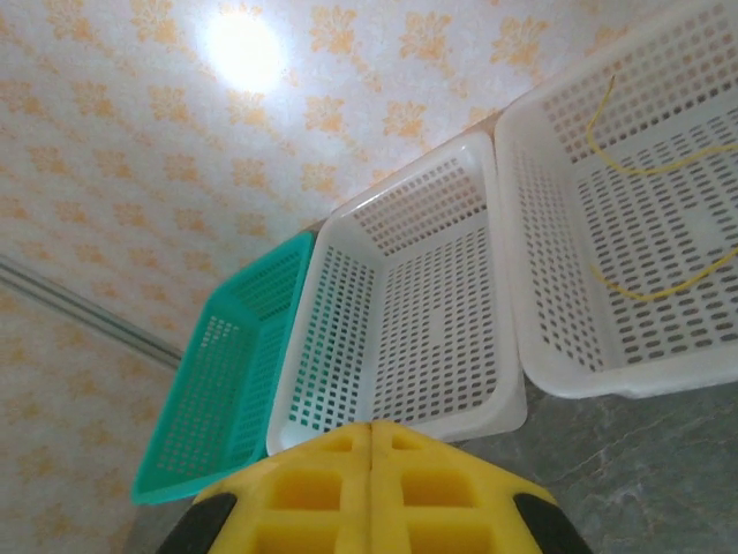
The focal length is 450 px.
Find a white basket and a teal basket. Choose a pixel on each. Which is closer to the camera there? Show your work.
White basket: pixel (590, 341), depth ≈ 36.4 cm
Teal basket: pixel (213, 420), depth ≈ 66.8 cm
Comparison: 36.4 < 66.8
Closer to the camera: white basket
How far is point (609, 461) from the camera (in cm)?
33.3
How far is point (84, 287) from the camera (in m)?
0.826
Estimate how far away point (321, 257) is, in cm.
59.4
